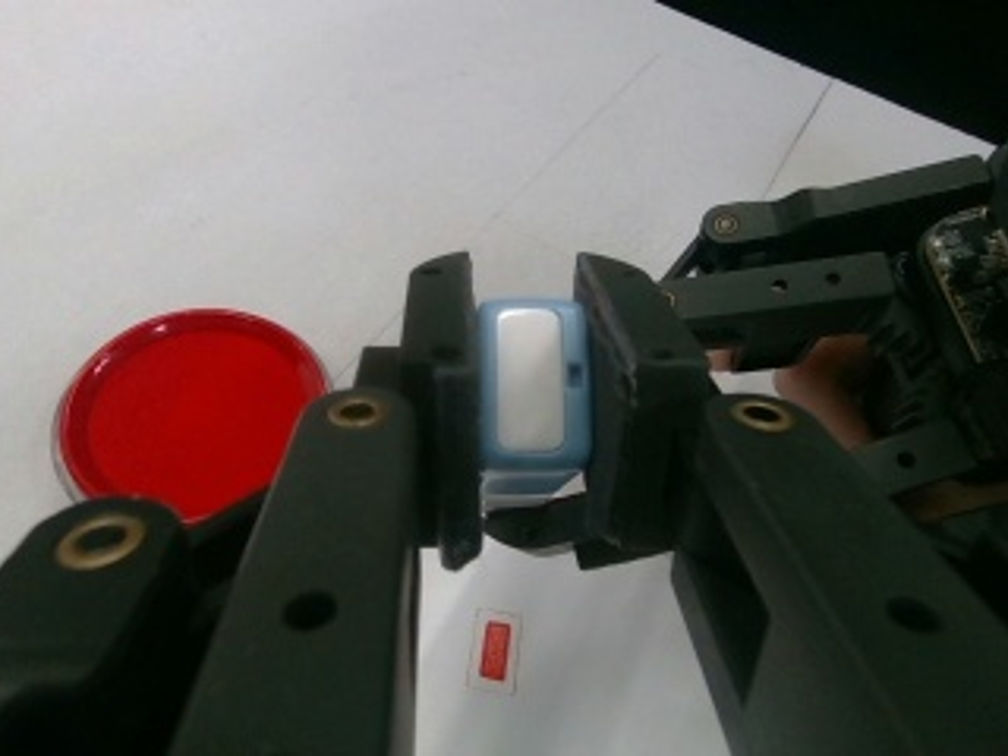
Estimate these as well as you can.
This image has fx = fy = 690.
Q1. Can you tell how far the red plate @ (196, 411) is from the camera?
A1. about 8.0 in

